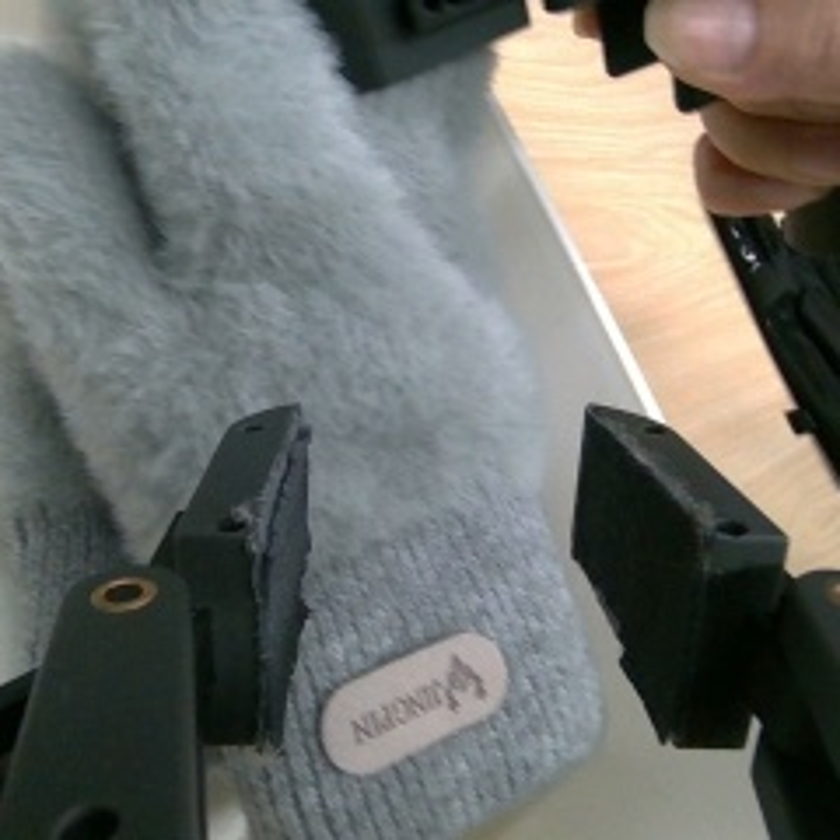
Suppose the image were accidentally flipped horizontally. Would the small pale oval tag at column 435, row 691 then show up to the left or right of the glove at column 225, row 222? left
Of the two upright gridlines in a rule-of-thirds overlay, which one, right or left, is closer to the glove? left
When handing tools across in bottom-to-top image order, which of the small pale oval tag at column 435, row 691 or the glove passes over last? the glove
